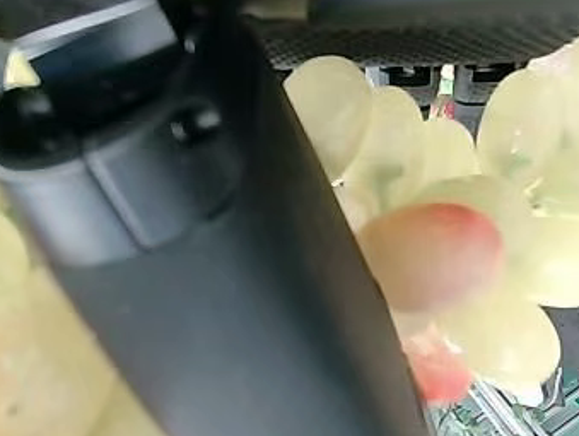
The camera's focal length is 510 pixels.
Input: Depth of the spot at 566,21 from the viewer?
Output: It's about 2.4 inches away.
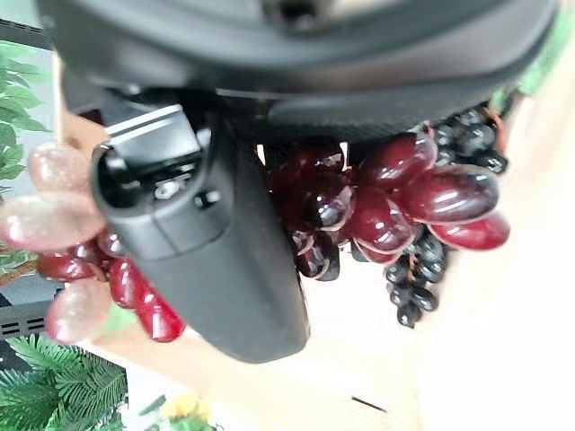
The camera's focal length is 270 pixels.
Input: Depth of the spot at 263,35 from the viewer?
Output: It's about 1.6 inches away.
